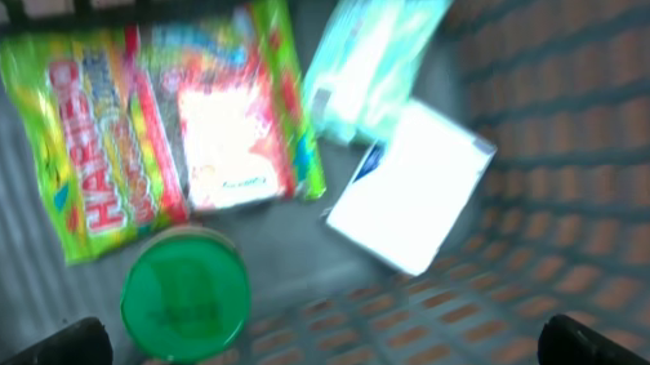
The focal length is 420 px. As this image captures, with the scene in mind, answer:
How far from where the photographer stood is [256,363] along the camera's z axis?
0.243 metres

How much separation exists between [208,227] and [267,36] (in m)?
0.139

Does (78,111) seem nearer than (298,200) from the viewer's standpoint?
Yes

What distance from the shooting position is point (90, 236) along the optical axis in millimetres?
261

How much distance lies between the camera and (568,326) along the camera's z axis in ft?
0.280

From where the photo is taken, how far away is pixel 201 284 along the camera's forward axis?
0.713ft

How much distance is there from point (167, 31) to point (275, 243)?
0.523 ft

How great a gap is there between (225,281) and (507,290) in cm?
17.2

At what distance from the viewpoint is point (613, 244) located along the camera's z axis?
23.6 cm

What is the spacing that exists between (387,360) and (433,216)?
0.388 feet

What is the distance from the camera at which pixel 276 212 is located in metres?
0.307

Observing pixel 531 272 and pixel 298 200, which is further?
pixel 298 200

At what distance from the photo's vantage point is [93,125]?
257mm

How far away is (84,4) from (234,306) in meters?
0.203

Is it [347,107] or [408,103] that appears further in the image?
[408,103]

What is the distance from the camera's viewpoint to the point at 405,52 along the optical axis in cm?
29.1

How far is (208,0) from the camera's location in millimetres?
285

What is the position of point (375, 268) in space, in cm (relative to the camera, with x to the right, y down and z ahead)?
(3.9, 6.6, 31.8)

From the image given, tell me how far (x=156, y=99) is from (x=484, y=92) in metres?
0.229

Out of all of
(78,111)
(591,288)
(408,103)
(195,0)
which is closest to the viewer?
(591,288)

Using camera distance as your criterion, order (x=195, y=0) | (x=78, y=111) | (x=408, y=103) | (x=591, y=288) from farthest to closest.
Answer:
(x=408, y=103) > (x=195, y=0) > (x=78, y=111) > (x=591, y=288)

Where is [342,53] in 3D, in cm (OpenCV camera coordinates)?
(1.2, -9.0, 29.3)

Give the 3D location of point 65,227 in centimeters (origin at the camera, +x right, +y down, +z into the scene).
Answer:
(-16.8, 2.9, 26.9)
